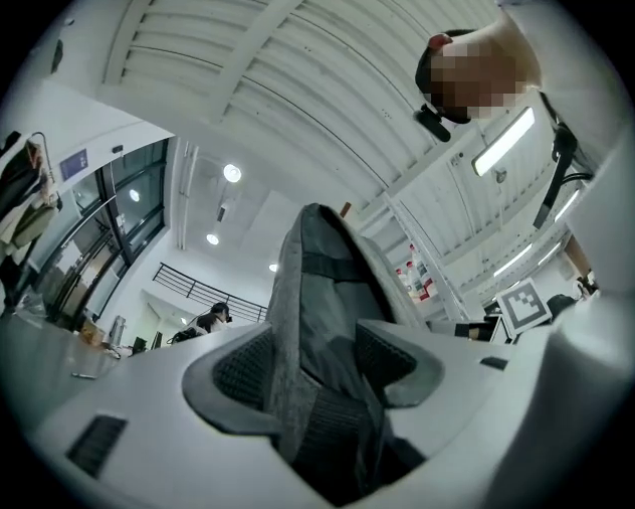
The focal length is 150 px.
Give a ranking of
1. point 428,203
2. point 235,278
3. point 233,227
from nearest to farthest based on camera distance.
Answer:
point 428,203
point 233,227
point 235,278

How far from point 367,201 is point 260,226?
2.52 metres

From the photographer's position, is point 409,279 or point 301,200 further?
point 301,200

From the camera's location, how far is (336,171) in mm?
1457

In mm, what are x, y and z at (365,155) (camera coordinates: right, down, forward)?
(478, -993, 1318)

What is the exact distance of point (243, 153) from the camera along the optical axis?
1.23 meters

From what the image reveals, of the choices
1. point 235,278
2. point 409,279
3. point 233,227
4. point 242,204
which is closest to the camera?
point 409,279

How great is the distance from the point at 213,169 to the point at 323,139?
2.75m

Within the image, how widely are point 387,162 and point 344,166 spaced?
45.8 cm

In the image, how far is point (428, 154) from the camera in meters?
1.17

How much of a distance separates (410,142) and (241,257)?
4.53m

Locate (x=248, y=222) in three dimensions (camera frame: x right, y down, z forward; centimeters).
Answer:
(-166.8, -76.5, 344.5)

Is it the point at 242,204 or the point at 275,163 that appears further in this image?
the point at 242,204

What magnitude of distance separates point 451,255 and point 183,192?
5902mm

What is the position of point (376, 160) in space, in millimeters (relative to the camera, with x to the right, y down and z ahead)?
(601, -960, 1341)

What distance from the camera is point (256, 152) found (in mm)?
1267

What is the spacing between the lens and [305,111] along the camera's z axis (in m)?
1.05

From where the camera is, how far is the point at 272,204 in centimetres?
291.4

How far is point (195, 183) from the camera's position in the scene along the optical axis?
279.4 cm

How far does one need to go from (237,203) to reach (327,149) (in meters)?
2.62

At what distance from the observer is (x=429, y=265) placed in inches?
15.40

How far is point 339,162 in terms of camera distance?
1.39 m

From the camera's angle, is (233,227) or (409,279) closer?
(409,279)
